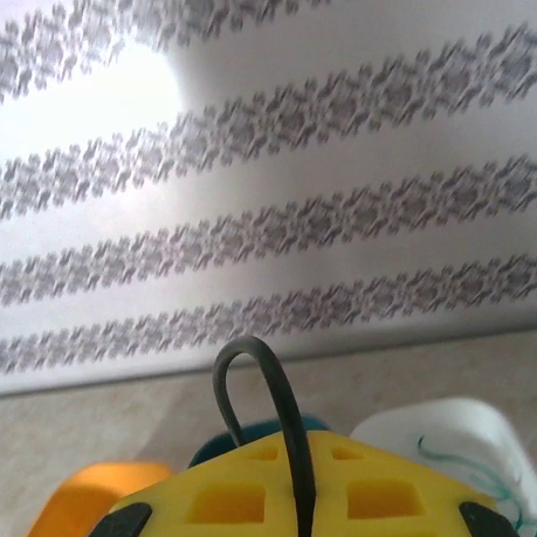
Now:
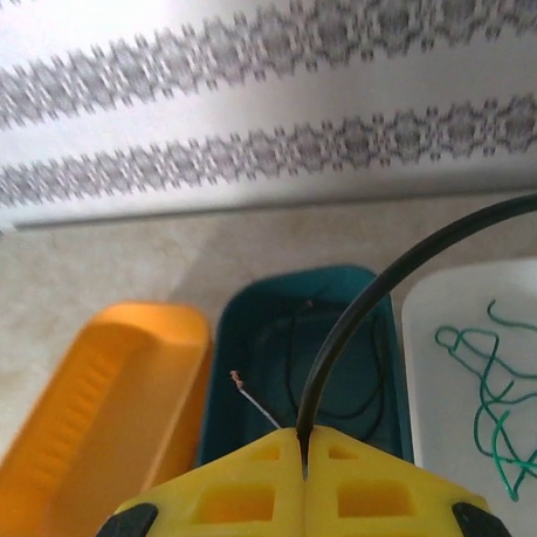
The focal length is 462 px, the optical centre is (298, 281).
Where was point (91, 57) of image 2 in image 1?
[81, 252]
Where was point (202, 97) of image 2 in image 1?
[171, 280]
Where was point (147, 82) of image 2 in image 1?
[125, 269]
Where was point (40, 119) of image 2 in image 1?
[25, 301]
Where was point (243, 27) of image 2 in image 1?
[206, 230]
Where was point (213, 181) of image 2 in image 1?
[177, 347]
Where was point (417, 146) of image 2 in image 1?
[349, 311]
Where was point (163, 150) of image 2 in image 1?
[136, 323]
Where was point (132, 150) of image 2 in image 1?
[109, 323]
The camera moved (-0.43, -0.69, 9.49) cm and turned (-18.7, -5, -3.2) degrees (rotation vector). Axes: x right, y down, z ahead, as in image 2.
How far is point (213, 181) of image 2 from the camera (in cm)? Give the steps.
In image 1: (177, 347)
Lens distortion: small
Corrected for the turn = (177, 347) rotated by (18.7, 5, 3.2) degrees = (219, 189)
Parallax in y = 189 − 181 = 8 px, too small to triangulate
Depth by eye ≈ 64.2 cm
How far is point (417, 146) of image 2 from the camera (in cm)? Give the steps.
In image 1: (349, 311)
Lens distortion: small
Corrected for the turn = (349, 311) rotated by (18.7, 5, 3.2) degrees = (396, 161)
Parallax in x = 396 − 417 = -21 px
Pixels from centre = 396 − 298 = 98 px
Depth = (focal length × move right − pixels from centre × move ahead) ÷ parallax = (462 × (-0.43) − 98 × 9.49) ÷ (-21) = (-198.66 − 930.02) ÷ (-21) = -1128.68 ÷ (-21) = 53.7 cm
